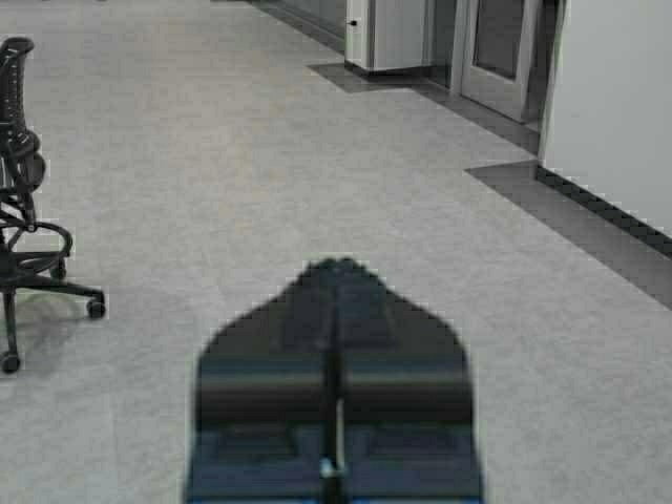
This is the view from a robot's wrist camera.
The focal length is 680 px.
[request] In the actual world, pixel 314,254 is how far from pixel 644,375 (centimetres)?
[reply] 127.1 cm.
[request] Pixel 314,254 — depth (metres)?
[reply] 2.687 m.
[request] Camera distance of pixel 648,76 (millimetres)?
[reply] 2808 mm.
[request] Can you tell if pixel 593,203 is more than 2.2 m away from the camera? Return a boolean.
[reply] True
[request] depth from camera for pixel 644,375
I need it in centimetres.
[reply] 206.6 cm.
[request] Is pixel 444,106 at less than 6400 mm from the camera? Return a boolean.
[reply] True
